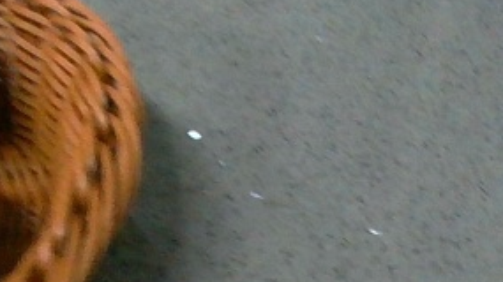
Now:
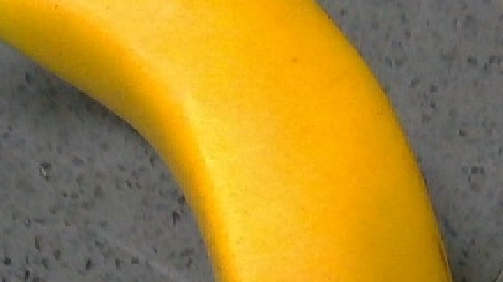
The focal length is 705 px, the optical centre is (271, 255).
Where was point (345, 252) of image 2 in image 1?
out of view
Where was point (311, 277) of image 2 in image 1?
out of view
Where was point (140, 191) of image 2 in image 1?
out of view
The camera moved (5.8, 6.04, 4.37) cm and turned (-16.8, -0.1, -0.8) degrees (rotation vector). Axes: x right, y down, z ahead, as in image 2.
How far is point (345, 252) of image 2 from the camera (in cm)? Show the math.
In image 1: out of view, so can't triangulate
Estimated depth: about 9.0 cm
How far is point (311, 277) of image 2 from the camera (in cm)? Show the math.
In image 1: out of view, so can't triangulate
Estimated depth: about 8.9 cm
